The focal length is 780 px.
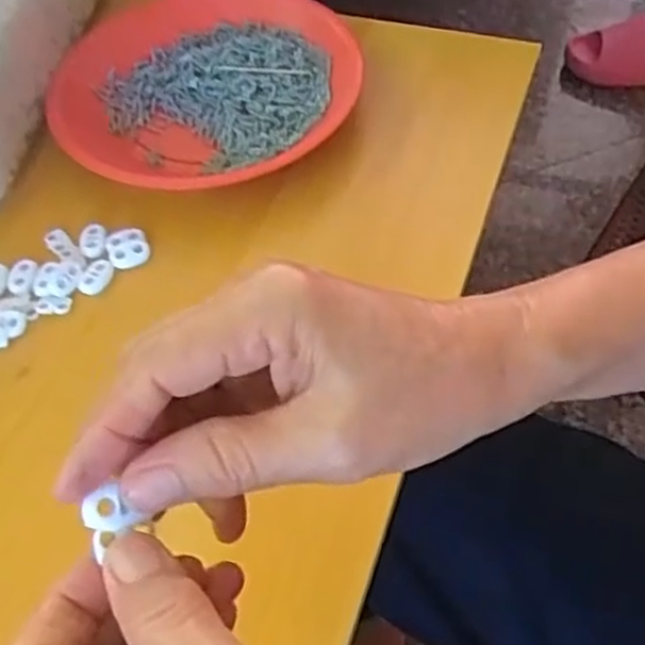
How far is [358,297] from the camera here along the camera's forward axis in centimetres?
23.3

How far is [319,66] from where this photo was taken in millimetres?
502

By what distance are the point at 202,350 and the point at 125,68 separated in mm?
372

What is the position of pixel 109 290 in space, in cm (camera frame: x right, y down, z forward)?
(-11.7, -1.8, 42.6)

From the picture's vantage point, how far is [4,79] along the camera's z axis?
438 millimetres

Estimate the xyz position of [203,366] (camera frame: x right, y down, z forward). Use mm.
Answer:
(-34, 13, 225)

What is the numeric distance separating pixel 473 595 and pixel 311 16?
37.6cm

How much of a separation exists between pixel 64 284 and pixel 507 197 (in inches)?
33.23

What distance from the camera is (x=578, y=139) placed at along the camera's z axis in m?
1.214

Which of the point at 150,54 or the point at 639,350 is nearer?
the point at 639,350

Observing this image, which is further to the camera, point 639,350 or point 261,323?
point 639,350

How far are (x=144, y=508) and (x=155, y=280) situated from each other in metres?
0.221

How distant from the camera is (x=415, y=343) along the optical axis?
23.1 cm

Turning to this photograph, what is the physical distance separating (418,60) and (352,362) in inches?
13.66

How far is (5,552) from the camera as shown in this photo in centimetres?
35.9

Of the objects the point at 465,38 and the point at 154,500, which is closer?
the point at 154,500

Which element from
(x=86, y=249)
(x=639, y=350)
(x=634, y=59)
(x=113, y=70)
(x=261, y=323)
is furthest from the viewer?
(x=634, y=59)

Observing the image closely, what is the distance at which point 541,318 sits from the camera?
251 millimetres

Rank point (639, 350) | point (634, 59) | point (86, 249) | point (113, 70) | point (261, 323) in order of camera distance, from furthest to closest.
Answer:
point (634, 59), point (113, 70), point (86, 249), point (639, 350), point (261, 323)

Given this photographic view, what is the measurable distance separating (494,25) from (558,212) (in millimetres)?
437

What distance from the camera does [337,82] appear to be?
48.6 cm

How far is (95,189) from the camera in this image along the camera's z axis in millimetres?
449

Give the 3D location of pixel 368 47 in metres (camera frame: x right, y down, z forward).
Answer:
(0.030, -0.181, 0.507)
